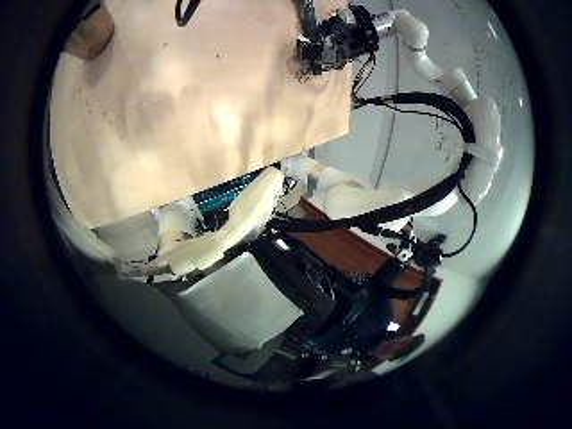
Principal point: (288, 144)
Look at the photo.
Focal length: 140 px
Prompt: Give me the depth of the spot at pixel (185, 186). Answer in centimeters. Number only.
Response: 27.2

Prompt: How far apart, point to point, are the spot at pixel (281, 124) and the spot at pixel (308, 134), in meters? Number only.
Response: 0.137

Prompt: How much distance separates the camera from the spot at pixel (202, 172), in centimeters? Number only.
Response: 29.6

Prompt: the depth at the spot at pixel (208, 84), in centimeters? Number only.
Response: 25.2

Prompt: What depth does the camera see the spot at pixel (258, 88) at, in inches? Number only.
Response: 13.0

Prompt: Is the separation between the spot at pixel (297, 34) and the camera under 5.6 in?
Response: no

